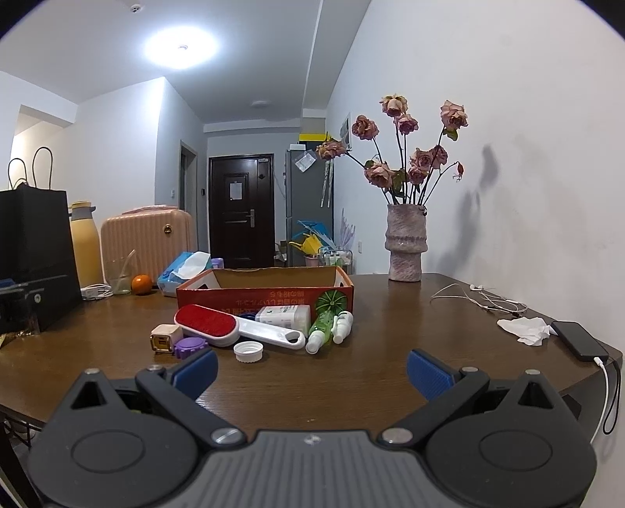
Which is closer: the cream cube charger @ (166,338), the open orange cardboard box @ (266,295)?
1) the cream cube charger
2) the open orange cardboard box

1)

Could you figure out which of the small white bottle @ (343,326) and the white cap @ (249,351) is farther away?
1) the white cap
2) the small white bottle

2)

The green spray bottle @ (320,332) — depth?
1) 16 in
2) 42 in
3) 26 in

1)

Depth-wise, the white box-shaped bottle @ (284,315) or the surface at (136,161): which comes first?
1) the white box-shaped bottle @ (284,315)
2) the surface at (136,161)

1)

What is the distance between the camera and the red-and-white lint brush @ (234,328)?
1) 10 in
2) 17 in
3) 29 in

2)

